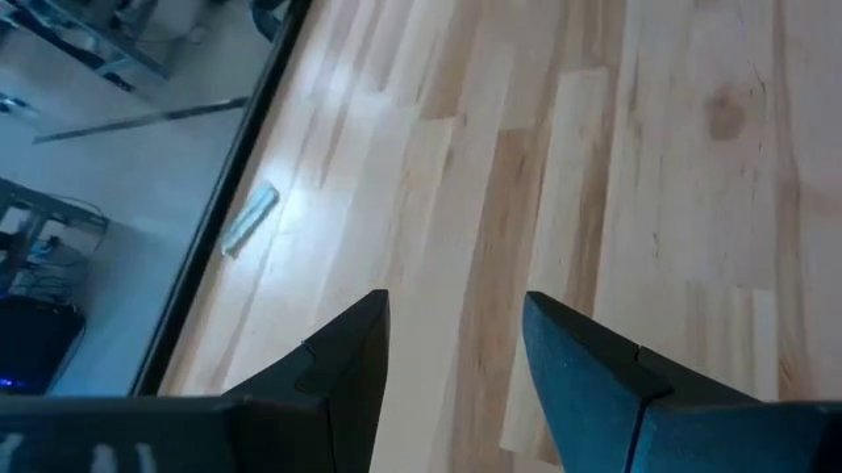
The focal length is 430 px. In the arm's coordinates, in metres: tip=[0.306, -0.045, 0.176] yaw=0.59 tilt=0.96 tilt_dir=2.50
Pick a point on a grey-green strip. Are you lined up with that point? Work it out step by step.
Grey-green strip: pixel (250, 216)
Where the gripper would land if it went straight down: (575, 412)
Offset right in the picture: about -0.307 m
Offset up in the picture: about 0.225 m
Picture right, in the arm's axes = (cos(yaw), sin(yaw)) = (cos(0.59), sin(0.59)) = (0.831, 0.556)
Picture up, in the arm's axes = (-sin(yaw), cos(yaw)) = (-0.556, 0.831)
Move = offset right * picture right + offset up * picture up = -0.307 * (0.831, 0.556) + 0.225 * (-0.556, 0.831) = (-0.380, 0.016) m
New position = tip + move = (0.306, -0.045) + (-0.380, 0.016) = (-0.074, -0.029) m
Length of the move = sqrt((-0.380)^2 + 0.016^2) = 0.380 m
Lined up (within 0.02 m)? 0.380 >= 0.02, so no
